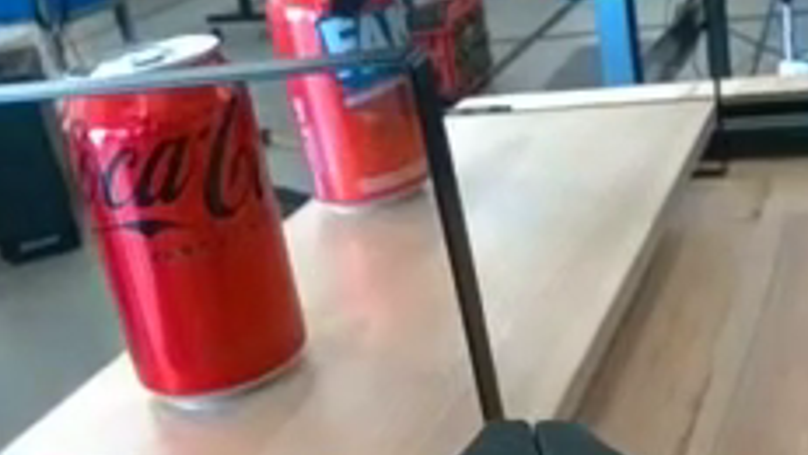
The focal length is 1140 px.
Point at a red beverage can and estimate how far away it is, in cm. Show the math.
Location: (166, 145)
Edges: (151, 93), (227, 395)
Apparent size = sqrt((227 - 151)^2 + (395 - 93)^2) = 311 px
Real size ≈ 11.1 cm
Distance from the camera = focal length * real size / apparent size = 1140 * 11.1 / 311 = 40.7 cm
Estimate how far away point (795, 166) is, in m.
0.664
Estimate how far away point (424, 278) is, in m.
0.490
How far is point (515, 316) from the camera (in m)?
0.437
